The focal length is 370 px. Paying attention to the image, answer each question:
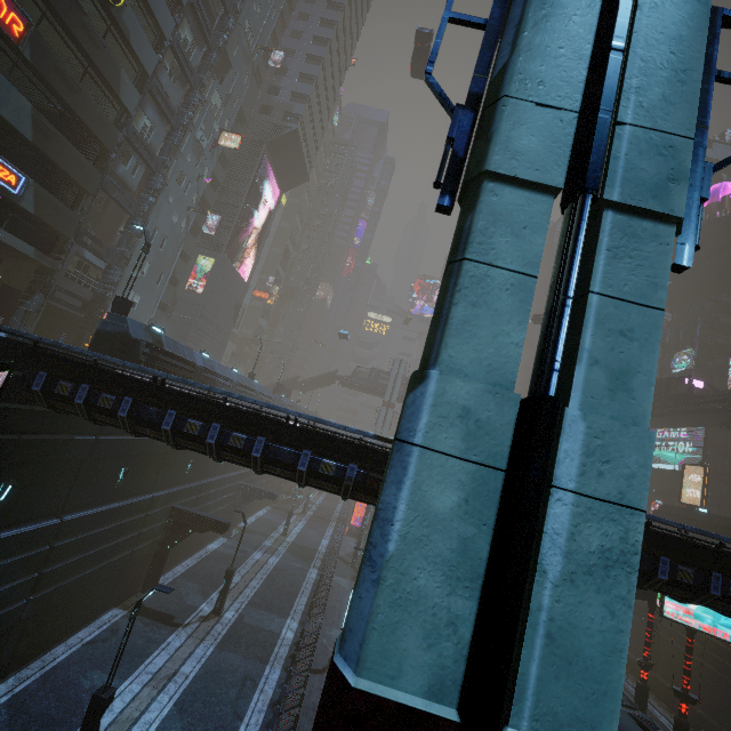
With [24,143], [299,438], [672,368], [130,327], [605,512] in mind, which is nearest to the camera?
[605,512]

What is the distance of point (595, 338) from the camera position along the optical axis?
3244mm

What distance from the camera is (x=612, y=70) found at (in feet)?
11.8

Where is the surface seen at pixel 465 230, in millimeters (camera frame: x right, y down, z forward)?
(968, -1311, 3541)

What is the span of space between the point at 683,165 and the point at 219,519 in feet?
81.0

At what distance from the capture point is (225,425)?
1059 cm

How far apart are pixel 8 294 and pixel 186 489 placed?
15.8 meters

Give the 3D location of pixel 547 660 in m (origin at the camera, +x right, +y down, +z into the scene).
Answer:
(1.35, 2.19, 2.71)

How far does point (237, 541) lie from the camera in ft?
108

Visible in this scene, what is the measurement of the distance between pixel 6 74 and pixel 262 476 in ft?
118

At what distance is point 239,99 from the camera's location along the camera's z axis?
39000 millimetres

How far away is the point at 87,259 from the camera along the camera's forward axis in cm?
2656

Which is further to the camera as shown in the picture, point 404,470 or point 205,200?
point 205,200

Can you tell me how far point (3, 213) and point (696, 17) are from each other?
2587 cm

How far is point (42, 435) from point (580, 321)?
1554 centimetres

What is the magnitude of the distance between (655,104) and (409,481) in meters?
4.44

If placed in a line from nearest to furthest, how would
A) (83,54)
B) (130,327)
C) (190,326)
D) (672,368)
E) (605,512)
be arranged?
(605,512)
(130,327)
(83,54)
(190,326)
(672,368)

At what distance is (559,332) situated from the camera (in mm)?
3098

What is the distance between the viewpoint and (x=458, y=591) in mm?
2801

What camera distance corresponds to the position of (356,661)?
8.98 feet

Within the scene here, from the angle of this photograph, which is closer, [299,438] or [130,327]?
[299,438]

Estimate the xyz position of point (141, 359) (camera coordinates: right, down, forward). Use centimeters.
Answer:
(-1003, -28, 1633)

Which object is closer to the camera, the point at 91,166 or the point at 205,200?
the point at 91,166
